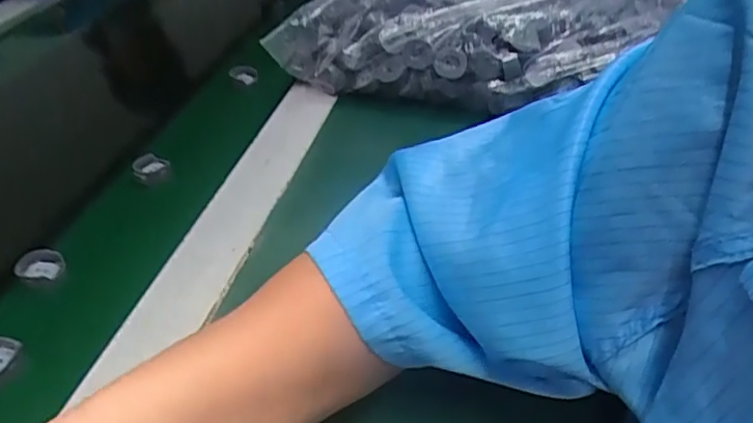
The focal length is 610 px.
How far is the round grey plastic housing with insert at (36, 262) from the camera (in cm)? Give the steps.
Endpoints: (15, 263), (65, 266)
Real size ≈ 3.3 cm
Size in the image = √((65 − 15)² + (266 − 263)²) = 50 px
Depth = focal length × real size ÷ size in the image = 610 × 3.3 ÷ 50 = 40.3 cm
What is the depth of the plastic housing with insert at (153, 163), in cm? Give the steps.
Endpoints: (133, 173), (169, 161)
Real size ≈ 3.0 cm
Size in the image = √((169 − 133)² + (173 − 161)²) = 38 px
Depth = focal length × real size ÷ size in the image = 610 × 3.0 ÷ 38 = 48.2 cm
